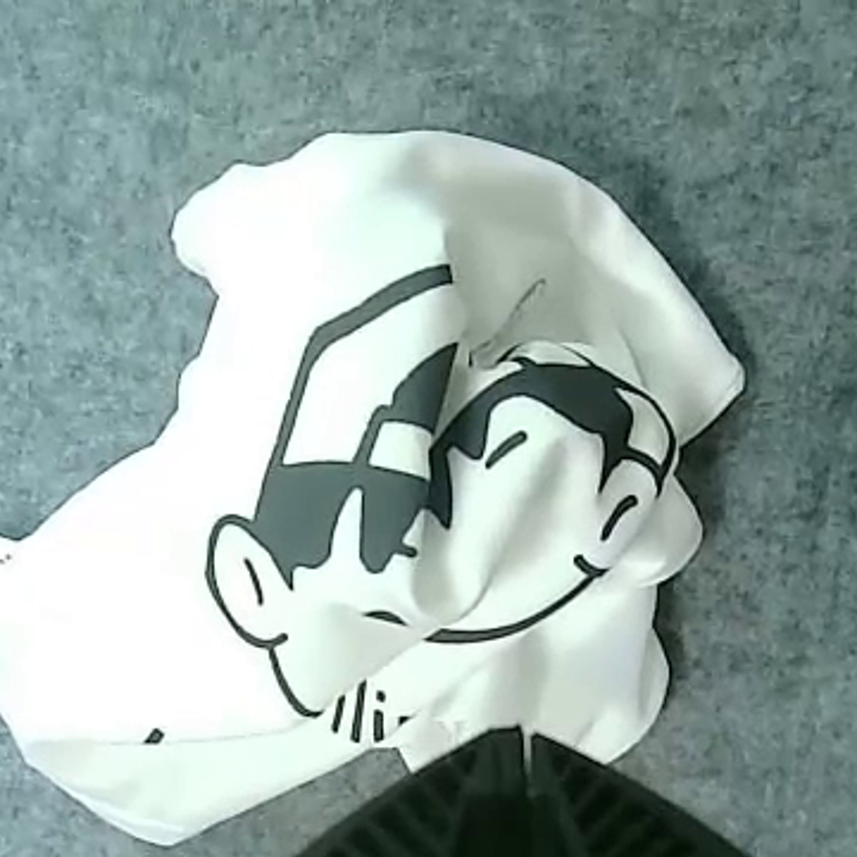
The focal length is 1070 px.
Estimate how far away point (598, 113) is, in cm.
26.7
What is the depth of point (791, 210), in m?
0.258
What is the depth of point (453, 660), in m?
0.242
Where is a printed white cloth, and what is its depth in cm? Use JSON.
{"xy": [405, 517], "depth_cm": 19.1}
